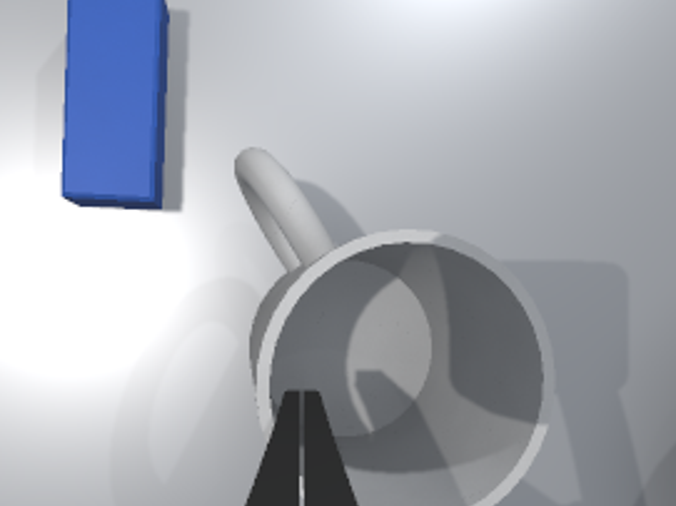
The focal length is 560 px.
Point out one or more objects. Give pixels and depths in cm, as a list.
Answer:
- mug [400, 360]: 21.0 cm
- block [115, 93]: 18.0 cm

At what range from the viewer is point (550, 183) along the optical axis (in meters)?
0.23

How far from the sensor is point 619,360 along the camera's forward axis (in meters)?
0.23

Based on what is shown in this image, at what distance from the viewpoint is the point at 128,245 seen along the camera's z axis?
200mm

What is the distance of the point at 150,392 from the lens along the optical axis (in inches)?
7.77

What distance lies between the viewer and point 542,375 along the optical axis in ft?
0.45

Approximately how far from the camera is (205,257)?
0.670 feet
